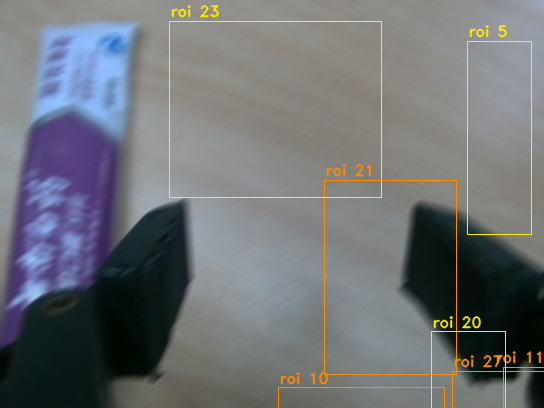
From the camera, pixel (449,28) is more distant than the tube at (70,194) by 85 mm.
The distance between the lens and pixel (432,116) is 192 mm.
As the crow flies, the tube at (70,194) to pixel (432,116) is 173 mm.
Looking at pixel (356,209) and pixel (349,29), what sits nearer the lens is pixel (356,209).
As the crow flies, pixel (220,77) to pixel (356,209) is 95 mm.
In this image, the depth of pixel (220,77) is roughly 187 mm.
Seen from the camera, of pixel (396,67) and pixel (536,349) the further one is pixel (396,67).
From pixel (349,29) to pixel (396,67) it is 35 mm.
